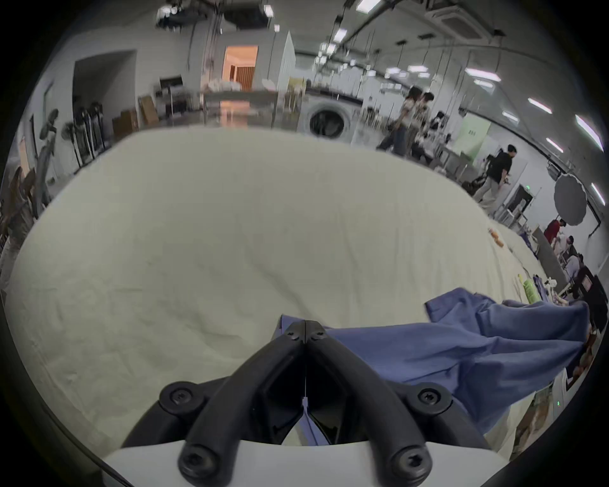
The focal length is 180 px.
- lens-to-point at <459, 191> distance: 76.5cm
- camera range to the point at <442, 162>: 452.4cm
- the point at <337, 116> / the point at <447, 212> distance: 159.6cm
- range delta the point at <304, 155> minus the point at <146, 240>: 29.8cm
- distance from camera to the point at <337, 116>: 152.0cm
